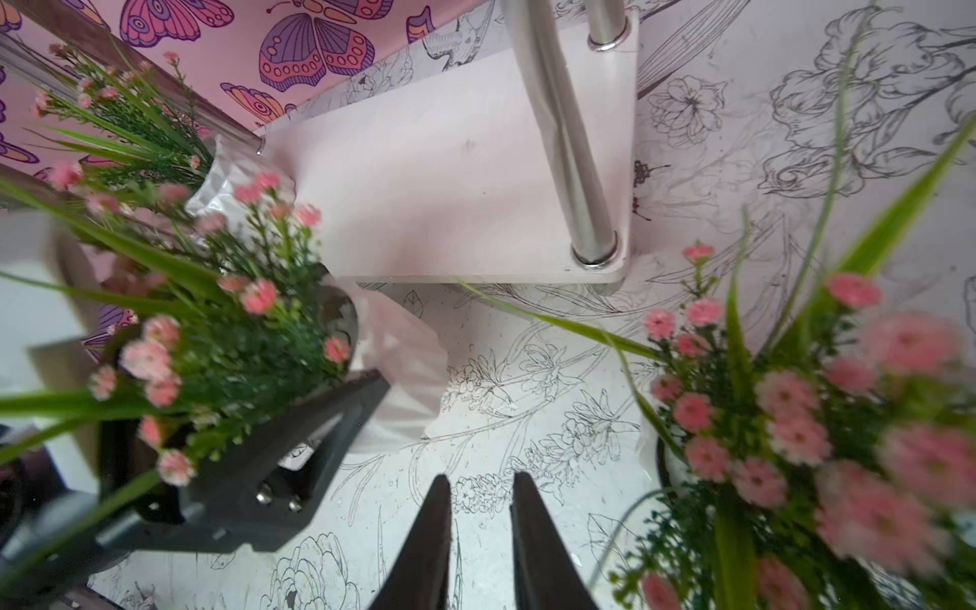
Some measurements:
(1) What is the projected distance from the fingertips to the metal leg seen at x=530, y=22 along the approach direction?
1: 5 centimetres
2: 30 centimetres
3: 9 centimetres
4: 17 centimetres
Solution: 1
(2) Tell me which way, left or right, the TCP should go for the metal leg seen at x=530, y=22.
1: left
2: right
Solution: 2
(3) Looking at the wrist feed, should the fingers be moved up or down to point at the metal leg seen at x=530, y=22?
1: up
2: down
Solution: 1
